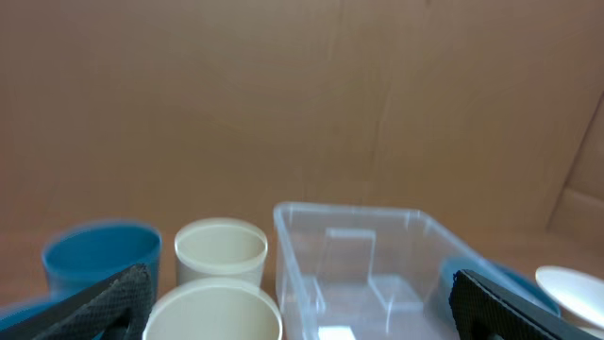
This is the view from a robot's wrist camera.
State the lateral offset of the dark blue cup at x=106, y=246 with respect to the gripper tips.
Left by 201 millimeters.
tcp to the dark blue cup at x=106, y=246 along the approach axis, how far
About 173 millimeters.
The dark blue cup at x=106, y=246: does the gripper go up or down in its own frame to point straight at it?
Down.
